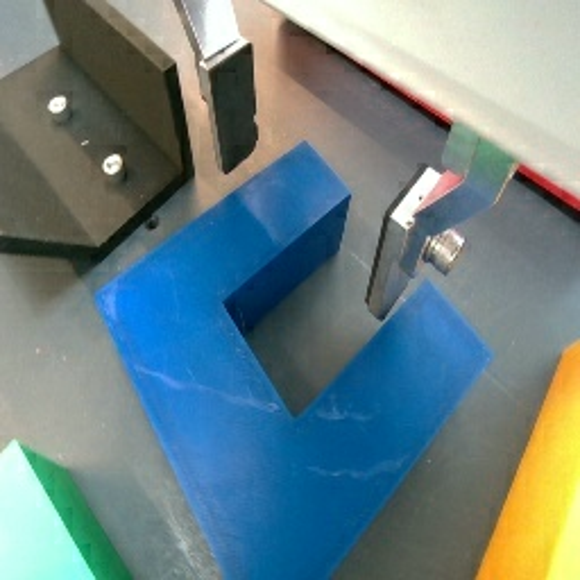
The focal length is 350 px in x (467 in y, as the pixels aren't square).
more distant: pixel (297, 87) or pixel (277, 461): pixel (297, 87)
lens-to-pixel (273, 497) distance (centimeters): 10.0
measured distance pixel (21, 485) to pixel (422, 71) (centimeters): 12.8
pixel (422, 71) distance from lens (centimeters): 6.5
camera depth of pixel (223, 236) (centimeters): 13.7
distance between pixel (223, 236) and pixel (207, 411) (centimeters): 4.9
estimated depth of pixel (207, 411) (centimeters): 12.0
